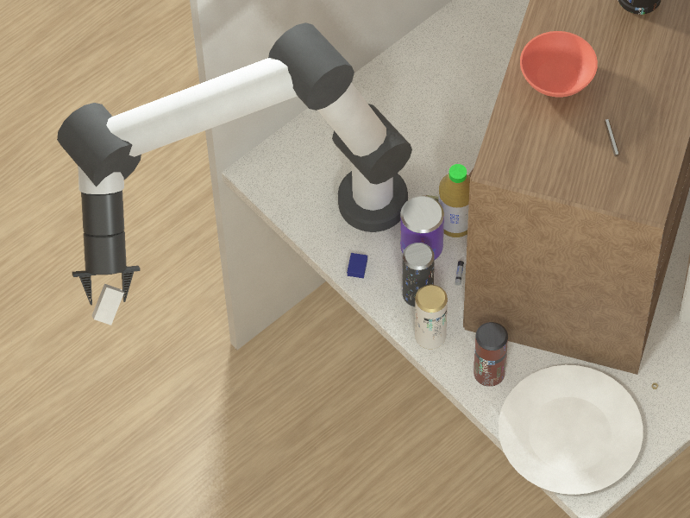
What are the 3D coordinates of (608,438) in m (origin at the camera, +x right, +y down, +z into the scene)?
(0.435, 0.296, 4.086)

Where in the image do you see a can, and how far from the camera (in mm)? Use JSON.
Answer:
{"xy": [423, 224], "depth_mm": 4180}

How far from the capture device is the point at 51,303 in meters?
4.983

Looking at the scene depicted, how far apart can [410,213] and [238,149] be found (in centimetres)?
36.1

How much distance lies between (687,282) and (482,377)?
37.5 centimetres

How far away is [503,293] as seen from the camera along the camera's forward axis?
4.058 meters

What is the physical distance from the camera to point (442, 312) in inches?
160.89

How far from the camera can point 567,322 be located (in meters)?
4.074

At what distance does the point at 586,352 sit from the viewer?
414.0 cm

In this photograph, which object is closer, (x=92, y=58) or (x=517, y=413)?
(x=517, y=413)

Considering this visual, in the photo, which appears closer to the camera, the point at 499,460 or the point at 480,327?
the point at 480,327

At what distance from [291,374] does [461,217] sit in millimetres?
779

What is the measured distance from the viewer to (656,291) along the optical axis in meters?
4.223

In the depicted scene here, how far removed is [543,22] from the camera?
3947 millimetres

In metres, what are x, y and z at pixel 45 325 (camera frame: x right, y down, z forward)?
(-0.600, 0.134, 4.957)

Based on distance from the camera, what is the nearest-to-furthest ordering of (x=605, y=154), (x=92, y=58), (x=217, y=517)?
(x=605, y=154), (x=217, y=517), (x=92, y=58)

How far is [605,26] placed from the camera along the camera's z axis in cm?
394.1

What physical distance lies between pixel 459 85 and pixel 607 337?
0.627 m
